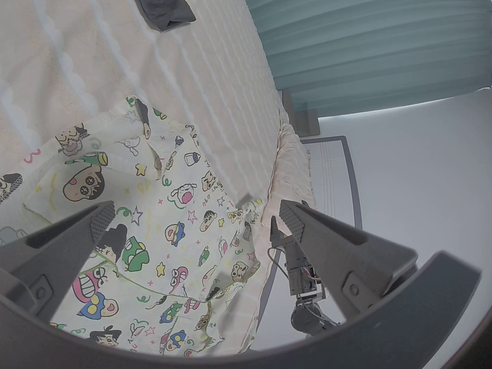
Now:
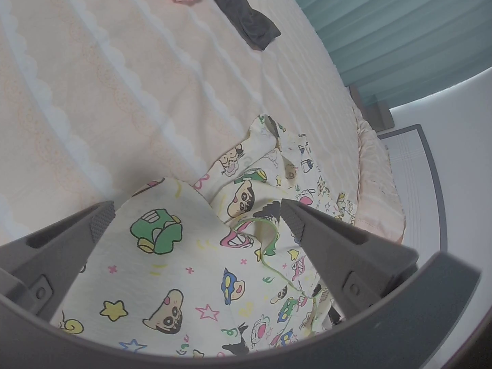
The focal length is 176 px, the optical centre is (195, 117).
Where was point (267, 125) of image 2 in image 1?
[136, 109]
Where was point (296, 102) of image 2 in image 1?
[194, 92]
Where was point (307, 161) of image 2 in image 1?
[193, 154]
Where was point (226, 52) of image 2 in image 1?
[107, 26]
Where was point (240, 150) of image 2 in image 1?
[82, 130]
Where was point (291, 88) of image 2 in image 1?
[193, 77]
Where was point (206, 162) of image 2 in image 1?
[41, 137]
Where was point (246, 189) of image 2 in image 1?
[93, 173]
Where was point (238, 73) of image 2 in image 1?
[115, 49]
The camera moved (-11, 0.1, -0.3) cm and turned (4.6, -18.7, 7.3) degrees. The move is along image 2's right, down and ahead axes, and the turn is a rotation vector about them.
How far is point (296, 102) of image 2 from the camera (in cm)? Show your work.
Same point in image 1: (194, 92)
Lens distortion: too large to triangulate
Depth by eye ≈ 35.4 cm
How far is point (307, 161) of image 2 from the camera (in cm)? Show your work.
Same point in image 1: (193, 154)
Lens distortion: too large to triangulate
Depth by eye ≈ 30.3 cm
